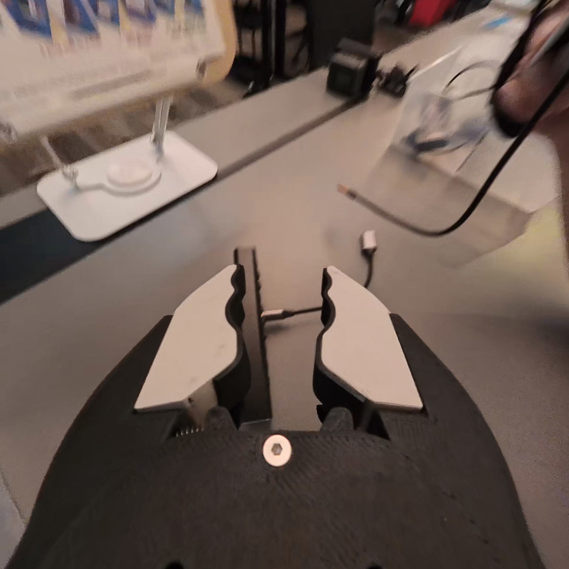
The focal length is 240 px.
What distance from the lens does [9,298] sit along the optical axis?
10.48 inches

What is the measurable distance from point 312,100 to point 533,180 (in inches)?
17.65

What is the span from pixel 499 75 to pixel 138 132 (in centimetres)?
212.0

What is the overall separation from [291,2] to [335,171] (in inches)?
115.98

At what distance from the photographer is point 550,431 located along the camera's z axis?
0.759 ft

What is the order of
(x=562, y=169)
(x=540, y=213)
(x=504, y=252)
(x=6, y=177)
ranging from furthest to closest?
1. (x=6, y=177)
2. (x=540, y=213)
3. (x=504, y=252)
4. (x=562, y=169)

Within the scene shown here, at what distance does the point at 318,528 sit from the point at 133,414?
0.161 feet

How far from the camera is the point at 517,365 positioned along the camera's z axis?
26.3 centimetres

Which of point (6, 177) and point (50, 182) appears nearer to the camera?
point (50, 182)

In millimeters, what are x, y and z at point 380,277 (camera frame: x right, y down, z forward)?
(126, -9, 312)

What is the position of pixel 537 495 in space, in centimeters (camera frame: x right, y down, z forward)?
(21.8, 18.2, 20.5)

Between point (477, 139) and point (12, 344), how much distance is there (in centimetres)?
65.4

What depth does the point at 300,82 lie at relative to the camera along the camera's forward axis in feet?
1.920

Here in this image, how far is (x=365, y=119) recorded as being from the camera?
1.689 ft

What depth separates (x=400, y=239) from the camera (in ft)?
1.135

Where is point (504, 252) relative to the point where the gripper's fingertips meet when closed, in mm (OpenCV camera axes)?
(319, -38, 201)

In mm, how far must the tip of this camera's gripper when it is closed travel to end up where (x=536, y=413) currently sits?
303

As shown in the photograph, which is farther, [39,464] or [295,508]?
[39,464]

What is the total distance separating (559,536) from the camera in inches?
7.59

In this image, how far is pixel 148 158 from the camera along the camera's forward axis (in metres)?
0.393

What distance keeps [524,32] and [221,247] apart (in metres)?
0.316

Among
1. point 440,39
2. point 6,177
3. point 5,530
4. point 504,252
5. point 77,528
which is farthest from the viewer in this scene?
point 6,177

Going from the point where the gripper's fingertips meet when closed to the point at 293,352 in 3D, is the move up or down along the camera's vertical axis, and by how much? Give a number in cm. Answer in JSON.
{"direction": "down", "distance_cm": 8.2}

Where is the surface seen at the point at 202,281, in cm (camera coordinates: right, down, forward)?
(-10.0, -0.3, 29.2)

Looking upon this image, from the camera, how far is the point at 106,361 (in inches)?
9.43

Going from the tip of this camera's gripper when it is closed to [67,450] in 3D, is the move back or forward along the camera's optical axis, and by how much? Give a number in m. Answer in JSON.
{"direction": "back", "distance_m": 0.090}

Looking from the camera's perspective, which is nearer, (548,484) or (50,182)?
(548,484)
